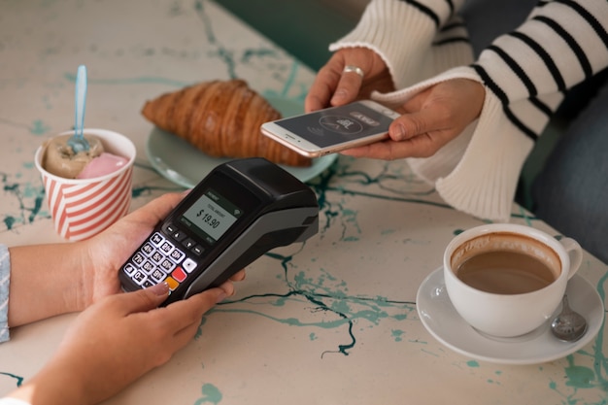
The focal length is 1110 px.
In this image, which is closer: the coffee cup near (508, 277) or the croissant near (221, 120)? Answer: Out of the coffee cup near (508, 277) and the croissant near (221, 120), closest to the camera is the coffee cup.
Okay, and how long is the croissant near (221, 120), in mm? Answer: Measured along its longest side, the croissant near (221, 120) is about 170 mm.
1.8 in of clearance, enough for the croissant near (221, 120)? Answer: No.
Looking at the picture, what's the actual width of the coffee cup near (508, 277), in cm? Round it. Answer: The breadth of the coffee cup near (508, 277) is about 10 cm.
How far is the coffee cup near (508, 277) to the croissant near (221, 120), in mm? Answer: Measured in 3D, the distance from the coffee cup near (508, 277) to the croissant near (221, 120) is 361 mm.
